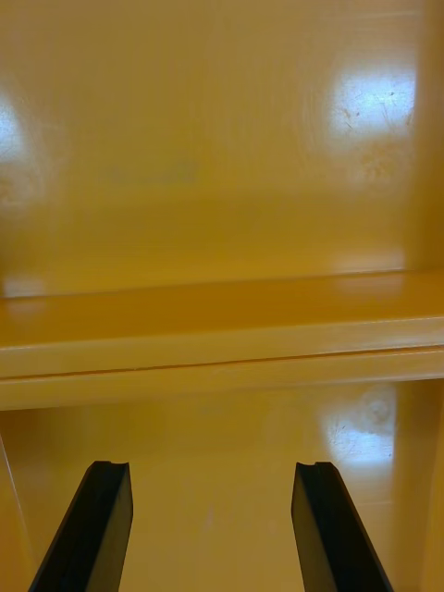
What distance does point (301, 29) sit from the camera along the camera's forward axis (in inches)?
7.19

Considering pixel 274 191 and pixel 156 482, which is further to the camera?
pixel 156 482

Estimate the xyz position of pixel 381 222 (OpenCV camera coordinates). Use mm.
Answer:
(98, -43, 212)

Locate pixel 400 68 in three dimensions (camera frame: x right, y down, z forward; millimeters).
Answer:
(98, -119, 190)

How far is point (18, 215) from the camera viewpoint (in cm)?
20.4

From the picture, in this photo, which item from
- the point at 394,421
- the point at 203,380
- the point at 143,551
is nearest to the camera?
the point at 203,380

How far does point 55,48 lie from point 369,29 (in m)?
0.159

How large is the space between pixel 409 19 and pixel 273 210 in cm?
11.5

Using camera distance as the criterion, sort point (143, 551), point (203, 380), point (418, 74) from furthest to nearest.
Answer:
1. point (143, 551)
2. point (418, 74)
3. point (203, 380)

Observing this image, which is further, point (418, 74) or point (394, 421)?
point (394, 421)

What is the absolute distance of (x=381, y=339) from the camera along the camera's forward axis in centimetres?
16.3

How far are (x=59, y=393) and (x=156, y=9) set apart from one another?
19.0cm

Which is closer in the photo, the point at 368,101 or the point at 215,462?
the point at 368,101

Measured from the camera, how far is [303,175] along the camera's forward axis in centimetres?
20.3

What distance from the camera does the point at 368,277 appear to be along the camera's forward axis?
21.6cm

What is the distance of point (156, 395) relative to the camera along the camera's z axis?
166mm

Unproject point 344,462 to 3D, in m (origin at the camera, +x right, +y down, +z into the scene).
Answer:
(0.094, 0.120, 0.261)

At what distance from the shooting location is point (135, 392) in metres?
0.165

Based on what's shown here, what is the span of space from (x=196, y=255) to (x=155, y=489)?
172 millimetres

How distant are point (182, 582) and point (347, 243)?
28.8cm

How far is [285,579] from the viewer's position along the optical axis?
0.290 metres

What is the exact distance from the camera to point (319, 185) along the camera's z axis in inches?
8.07

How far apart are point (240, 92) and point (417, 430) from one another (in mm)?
249
